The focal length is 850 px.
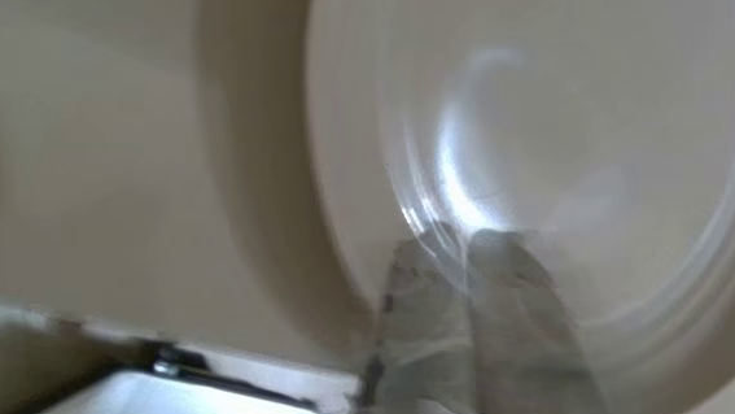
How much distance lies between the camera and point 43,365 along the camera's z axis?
103.7 centimetres

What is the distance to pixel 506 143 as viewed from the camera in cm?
24.4

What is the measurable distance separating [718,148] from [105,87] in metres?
0.200

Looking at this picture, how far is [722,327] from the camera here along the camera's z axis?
274 mm

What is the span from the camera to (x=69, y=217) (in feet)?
0.629

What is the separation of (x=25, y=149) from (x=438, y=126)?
10.4 cm

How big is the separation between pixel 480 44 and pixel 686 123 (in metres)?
0.086

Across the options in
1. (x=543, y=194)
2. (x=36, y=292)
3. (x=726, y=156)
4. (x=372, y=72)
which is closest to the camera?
(x=36, y=292)

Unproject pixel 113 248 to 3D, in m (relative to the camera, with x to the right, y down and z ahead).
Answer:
(-0.058, 0.010, 0.196)

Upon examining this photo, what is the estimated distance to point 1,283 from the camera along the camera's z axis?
0.186 meters

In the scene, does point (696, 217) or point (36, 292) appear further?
point (696, 217)

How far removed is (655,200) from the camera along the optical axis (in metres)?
0.274

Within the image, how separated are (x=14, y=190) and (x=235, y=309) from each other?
0.057 m

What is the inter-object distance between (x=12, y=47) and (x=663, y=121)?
19.1 cm

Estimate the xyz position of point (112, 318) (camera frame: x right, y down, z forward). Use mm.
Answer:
(-59, 26, 197)

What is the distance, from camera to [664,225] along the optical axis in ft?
0.907

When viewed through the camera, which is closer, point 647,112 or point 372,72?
point 372,72

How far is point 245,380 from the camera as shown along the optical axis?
929mm

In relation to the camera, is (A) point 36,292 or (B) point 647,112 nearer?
(A) point 36,292

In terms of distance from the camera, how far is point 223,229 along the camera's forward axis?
0.208 meters

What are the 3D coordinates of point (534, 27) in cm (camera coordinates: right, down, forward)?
(4.8, -5.0, 24.6)

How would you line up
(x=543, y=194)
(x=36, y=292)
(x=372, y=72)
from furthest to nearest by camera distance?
(x=543, y=194)
(x=372, y=72)
(x=36, y=292)

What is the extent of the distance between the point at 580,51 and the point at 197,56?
4.53 inches
